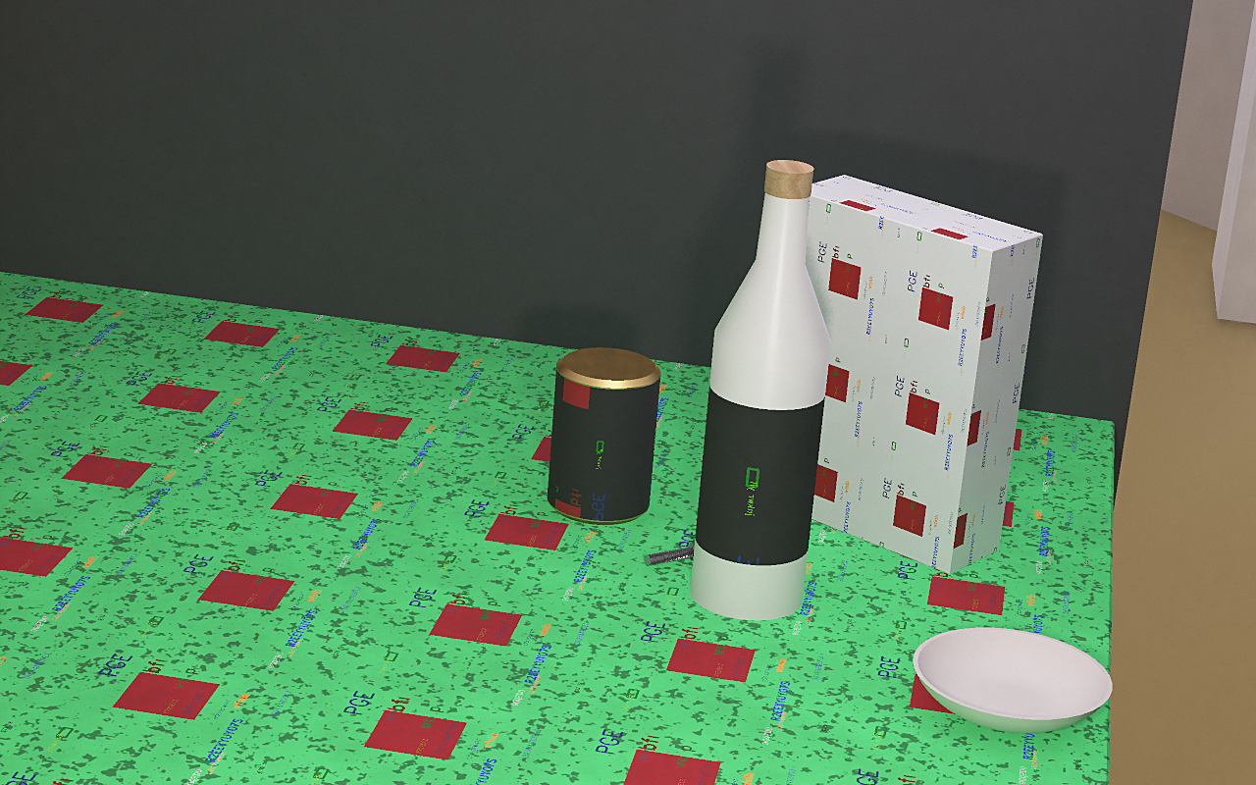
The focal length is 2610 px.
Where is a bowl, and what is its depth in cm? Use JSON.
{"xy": [1012, 679], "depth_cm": 166.7}
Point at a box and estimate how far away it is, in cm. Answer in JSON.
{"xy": [918, 368], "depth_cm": 179.8}
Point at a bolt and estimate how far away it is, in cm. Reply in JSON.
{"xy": [670, 555], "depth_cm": 179.5}
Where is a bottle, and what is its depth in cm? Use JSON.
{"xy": [763, 420], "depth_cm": 167.8}
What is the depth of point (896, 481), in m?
1.833
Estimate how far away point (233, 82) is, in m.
2.162
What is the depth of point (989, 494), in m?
1.830
